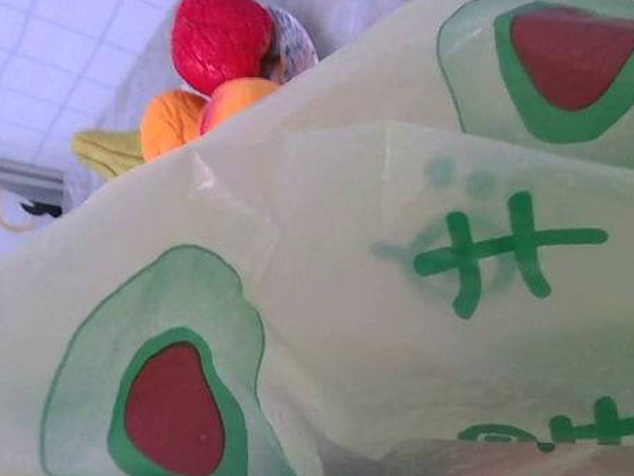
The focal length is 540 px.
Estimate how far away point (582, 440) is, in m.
0.158
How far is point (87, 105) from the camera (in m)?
0.697
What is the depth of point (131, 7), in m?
0.548
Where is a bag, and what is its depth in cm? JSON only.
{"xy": [397, 244], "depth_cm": 16.7}
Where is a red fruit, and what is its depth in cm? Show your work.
Pixel: (222, 31)
Opposite edges: (174, 25), (262, 57)
Apparent size = √((262 − 174)² + (57 − 25)²) = 94 px
Actual size ≈ 5.6 cm
Depth = focal length × actual size / apparent size = 540 × 5.6 / 94 = 32.2 cm
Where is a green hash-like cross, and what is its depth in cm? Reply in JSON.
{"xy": [437, 261], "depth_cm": 16.5}
